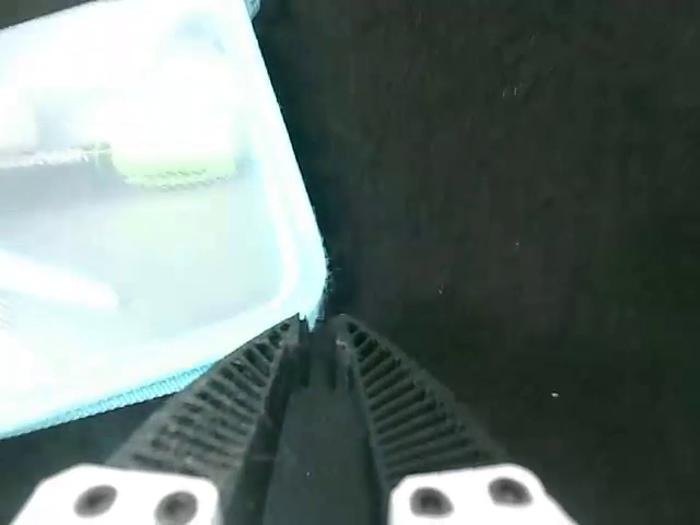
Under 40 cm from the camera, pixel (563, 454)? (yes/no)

Yes.

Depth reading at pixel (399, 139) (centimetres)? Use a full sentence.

The depth of pixel (399, 139) is 17.6 cm.

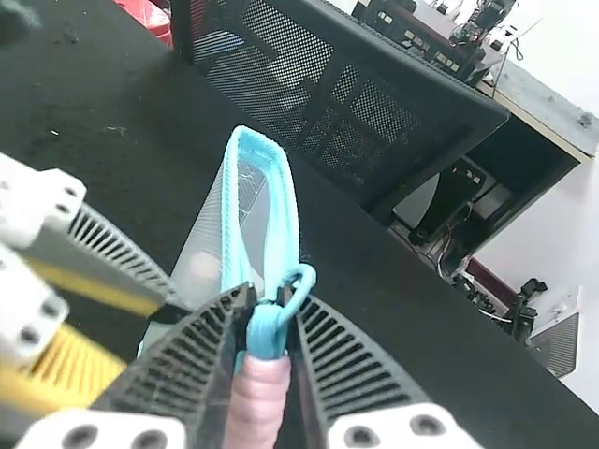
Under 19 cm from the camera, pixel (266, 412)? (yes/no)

Yes.

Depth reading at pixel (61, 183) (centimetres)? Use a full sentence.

The depth of pixel (61, 183) is 15.4 cm.

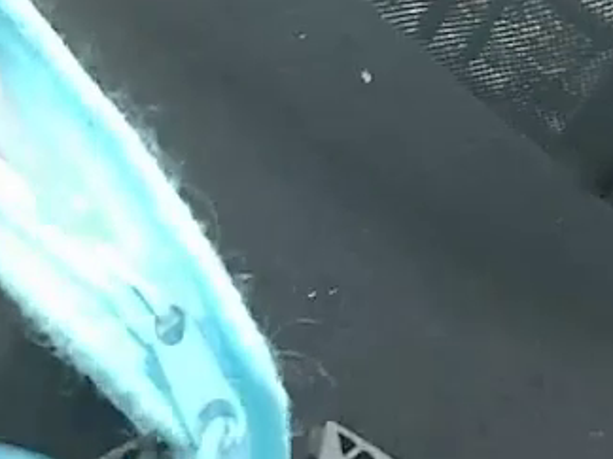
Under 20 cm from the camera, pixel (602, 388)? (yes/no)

No.

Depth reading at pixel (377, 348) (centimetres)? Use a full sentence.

The depth of pixel (377, 348) is 35.6 cm.

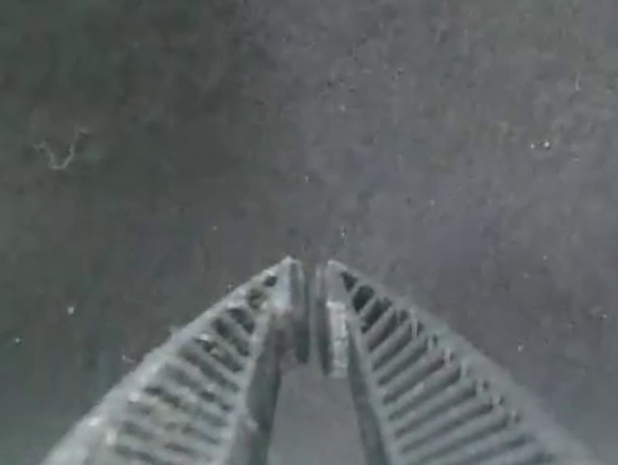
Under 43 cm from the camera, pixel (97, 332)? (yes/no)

Yes.

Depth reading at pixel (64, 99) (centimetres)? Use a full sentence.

The depth of pixel (64, 99) is 19.9 cm.

